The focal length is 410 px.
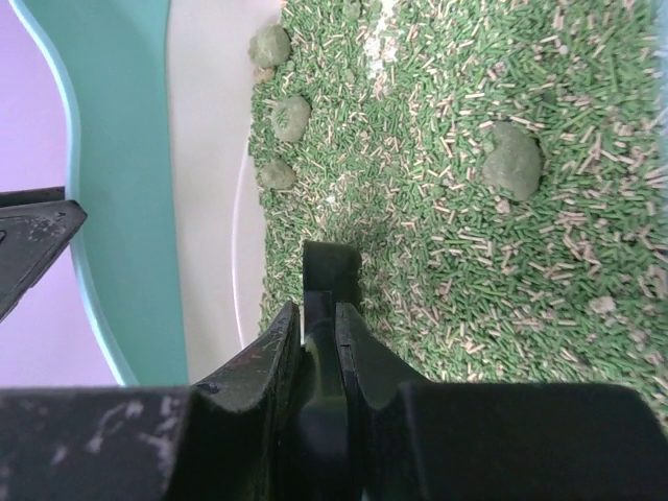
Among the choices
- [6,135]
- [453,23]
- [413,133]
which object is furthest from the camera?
[6,135]

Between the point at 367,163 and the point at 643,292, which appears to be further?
the point at 367,163

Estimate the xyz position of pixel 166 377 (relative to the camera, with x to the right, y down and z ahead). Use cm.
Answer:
(-11.1, 8.2, 26.9)

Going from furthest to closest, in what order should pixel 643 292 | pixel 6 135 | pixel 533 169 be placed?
pixel 6 135 > pixel 533 169 > pixel 643 292

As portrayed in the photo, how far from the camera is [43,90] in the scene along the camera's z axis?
55.6 cm

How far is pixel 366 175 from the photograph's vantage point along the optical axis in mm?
260

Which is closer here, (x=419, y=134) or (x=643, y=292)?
(x=643, y=292)

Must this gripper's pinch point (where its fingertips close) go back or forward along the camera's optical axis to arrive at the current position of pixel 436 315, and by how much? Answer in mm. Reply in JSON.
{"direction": "forward", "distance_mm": 48}

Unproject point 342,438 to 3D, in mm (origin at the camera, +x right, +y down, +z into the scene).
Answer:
(2, 34, 75)

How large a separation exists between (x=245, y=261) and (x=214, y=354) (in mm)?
72

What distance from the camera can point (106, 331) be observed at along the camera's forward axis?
236mm

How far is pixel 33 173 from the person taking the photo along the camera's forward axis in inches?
21.82

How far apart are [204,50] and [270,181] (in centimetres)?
10.2

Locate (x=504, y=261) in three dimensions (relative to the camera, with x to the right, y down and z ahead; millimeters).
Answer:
(74, 3, 178)

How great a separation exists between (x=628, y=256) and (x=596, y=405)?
0.14 meters

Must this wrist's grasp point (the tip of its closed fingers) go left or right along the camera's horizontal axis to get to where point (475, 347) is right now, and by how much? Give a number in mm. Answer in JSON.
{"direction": "right", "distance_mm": 68}

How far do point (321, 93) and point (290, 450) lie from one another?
252mm

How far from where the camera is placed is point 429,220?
20.6cm

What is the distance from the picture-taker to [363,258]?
254 mm

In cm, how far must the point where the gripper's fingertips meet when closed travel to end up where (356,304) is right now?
3.8

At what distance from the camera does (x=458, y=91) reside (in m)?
0.19

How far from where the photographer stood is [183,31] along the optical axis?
0.27 metres

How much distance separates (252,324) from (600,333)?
23.3 cm

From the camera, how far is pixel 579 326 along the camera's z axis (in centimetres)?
16.3

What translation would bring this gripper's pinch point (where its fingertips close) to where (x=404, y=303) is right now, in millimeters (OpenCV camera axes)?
(41, 6, 67)

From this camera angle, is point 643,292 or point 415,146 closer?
point 643,292

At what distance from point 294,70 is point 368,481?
11.38 inches
